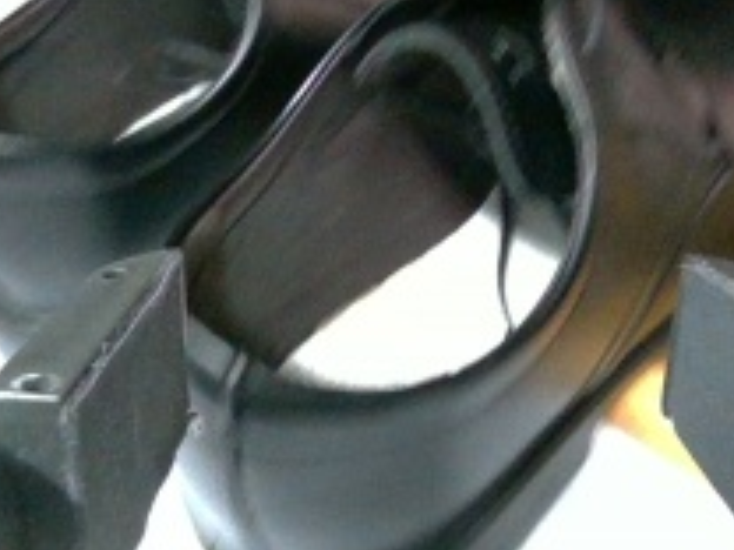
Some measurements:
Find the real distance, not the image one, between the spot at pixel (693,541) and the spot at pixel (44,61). About 225 millimetres.
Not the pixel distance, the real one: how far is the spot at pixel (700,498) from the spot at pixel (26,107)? About 218 millimetres.
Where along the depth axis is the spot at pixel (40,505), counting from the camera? About 67 millimetres.
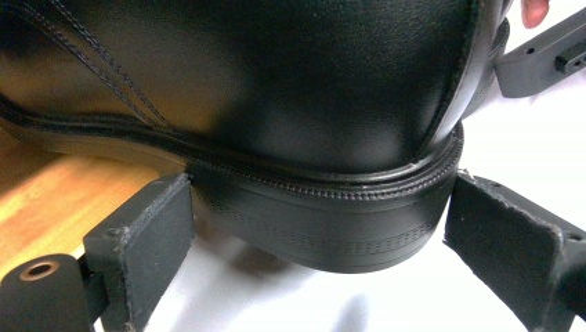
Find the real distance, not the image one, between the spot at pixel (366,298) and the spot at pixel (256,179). About 82 millimetres.
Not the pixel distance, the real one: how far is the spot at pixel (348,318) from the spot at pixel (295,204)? About 73 millimetres.
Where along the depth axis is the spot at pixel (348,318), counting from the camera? About 122 millimetres.
